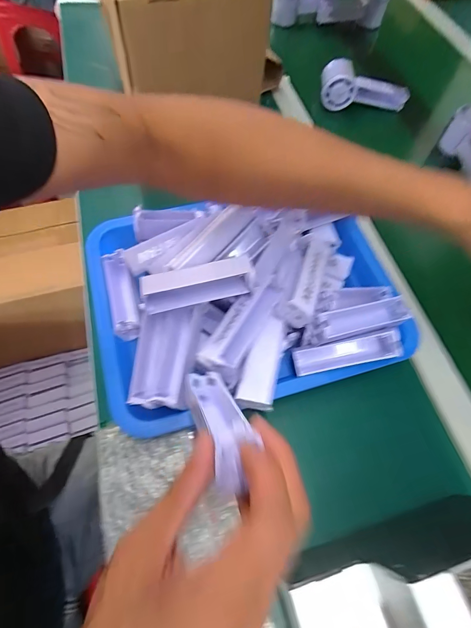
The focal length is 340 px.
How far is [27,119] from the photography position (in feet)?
0.601

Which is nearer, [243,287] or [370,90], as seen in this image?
[243,287]

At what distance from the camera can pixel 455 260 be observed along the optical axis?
485 mm

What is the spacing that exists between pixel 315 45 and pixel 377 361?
83.5 cm

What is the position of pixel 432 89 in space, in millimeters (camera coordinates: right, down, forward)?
(620, -706, 1071)

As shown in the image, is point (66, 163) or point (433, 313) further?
point (433, 313)

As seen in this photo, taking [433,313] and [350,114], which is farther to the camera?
[350,114]

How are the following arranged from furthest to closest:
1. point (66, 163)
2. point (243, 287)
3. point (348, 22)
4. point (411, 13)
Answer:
point (411, 13) > point (348, 22) > point (243, 287) > point (66, 163)

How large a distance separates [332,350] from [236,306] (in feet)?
0.389

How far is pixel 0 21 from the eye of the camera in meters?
1.601

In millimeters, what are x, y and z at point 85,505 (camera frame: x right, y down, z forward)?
(-199, 254, 452)

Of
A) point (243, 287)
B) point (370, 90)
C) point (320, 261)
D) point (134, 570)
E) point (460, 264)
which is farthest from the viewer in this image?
point (370, 90)

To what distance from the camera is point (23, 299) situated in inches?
30.28

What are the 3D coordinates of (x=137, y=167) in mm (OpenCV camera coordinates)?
(-70, -105, 244)

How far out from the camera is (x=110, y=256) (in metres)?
0.394

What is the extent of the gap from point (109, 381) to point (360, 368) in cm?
25.7

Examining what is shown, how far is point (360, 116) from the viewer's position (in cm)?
63.9

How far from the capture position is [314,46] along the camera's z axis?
2.681 feet

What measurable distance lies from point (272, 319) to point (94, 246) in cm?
22.6

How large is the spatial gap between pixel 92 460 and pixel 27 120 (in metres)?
0.463

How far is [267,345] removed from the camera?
325 millimetres

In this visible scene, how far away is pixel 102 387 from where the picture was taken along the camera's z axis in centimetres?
35.7

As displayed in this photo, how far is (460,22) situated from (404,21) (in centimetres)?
25.0
